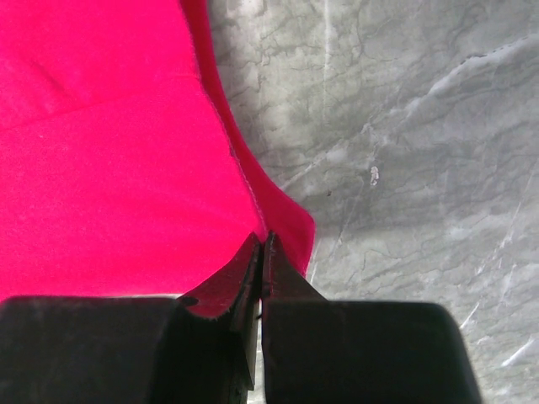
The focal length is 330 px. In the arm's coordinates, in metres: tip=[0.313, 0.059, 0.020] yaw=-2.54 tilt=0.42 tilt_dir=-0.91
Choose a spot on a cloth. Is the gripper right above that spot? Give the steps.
Cloth: pixel (136, 188)
Going straight down, the gripper lands at: (266, 228)
Offset right in the image ≈ -0.059 m
Offset up in the image ≈ 0.021 m
Image right, in the arm's axes = (cos(yaw), sin(yaw)) = (cos(-2.54), sin(-2.54)) = (-0.824, -0.566)
Image up, in the arm's axes = (-sin(yaw), cos(yaw)) = (0.566, -0.824)
Move = offset right × image right + offset up × image up = -0.059 × (-0.824, -0.566) + 0.021 × (0.566, -0.824) = (0.061, 0.016) m
Goal = tip + move = (0.313, 0.059) + (0.061, 0.016) = (0.374, 0.075) m
Length of the move = √(0.061² + 0.016²) = 0.063 m
Lined up (within 0.02 m)? 0.063 ≥ 0.02, so no
